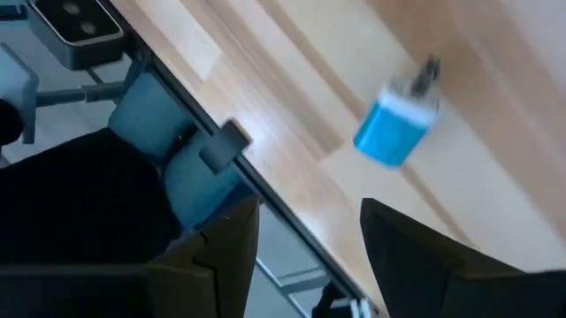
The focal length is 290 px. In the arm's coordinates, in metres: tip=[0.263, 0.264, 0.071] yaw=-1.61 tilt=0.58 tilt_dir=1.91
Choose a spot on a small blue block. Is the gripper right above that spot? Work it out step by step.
Small blue block: pixel (395, 132)
Where the gripper would land: (354, 153)
Gap right in the picture ≈ 0.016 m
Gap up in the picture ≈ 0.015 m
Picture right, in the arm's axes = (cos(yaw), sin(yaw)) = (cos(-1.61), sin(-1.61)) = (-0.039, -0.999)
Picture up, in the arm's axes = (-sin(yaw), cos(yaw)) = (0.999, -0.039)
Move = gap right * picture right + gap up * picture up = 0.016 * (-0.039, -0.999) + 0.015 * (0.999, -0.039) = (0.014, -0.017) m
Goal = tip + move = (0.263, 0.264) + (0.014, -0.017) = (0.277, 0.247) m
Distance to move = sqrt(0.014^2 + (-0.017)^2) = 0.022 m
Lined up (within 0.02 m)? 0.022 >= 0.02, so no
